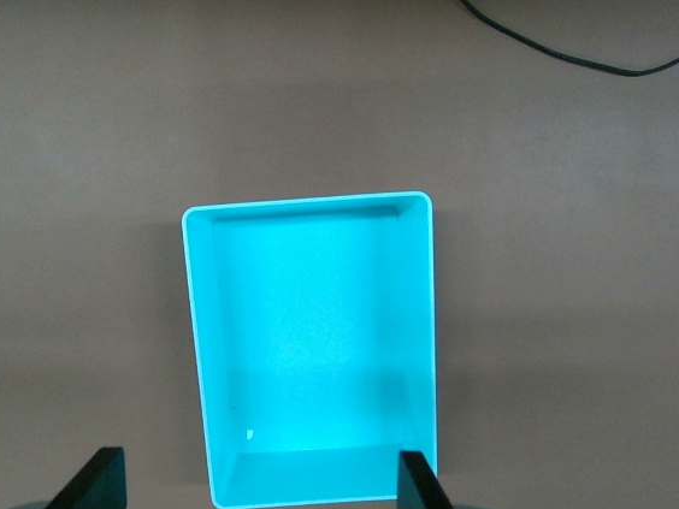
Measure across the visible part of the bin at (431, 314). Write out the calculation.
True size: about 24.3 cm
Opposite edges: (197, 359), (434, 343)
Size in the image = sqrt((434 - 197)^2 + (359 - 343)^2) = 238 px
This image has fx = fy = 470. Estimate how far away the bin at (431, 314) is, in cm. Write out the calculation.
Distance from the camera = focal length * true size / size in the image = 470 * 24.3 / 238 = 48.0 cm
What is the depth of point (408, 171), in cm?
54.1
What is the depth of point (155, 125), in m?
0.534
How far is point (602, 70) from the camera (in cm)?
52.4
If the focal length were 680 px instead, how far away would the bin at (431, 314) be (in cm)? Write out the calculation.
Distance from the camera = focal length * true size / size in the image = 680 * 24.3 / 238 = 69.4 cm
